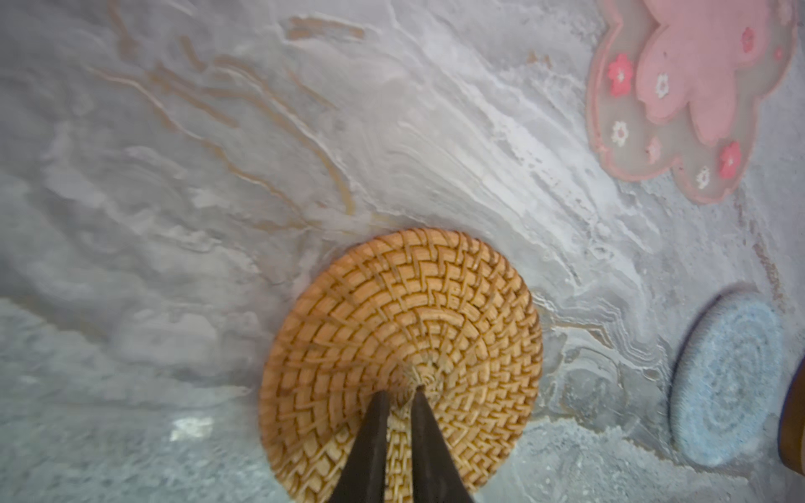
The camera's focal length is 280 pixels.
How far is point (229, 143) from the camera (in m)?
0.078
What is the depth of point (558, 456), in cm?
13.8
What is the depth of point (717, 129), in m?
0.143
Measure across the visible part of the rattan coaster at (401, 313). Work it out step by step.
Real size ~ 10.5 cm
Edges: (264, 373), (541, 352)
Size in pixels = sqrt((541 - 264)**2 + (373 - 352)**2) = 278 px
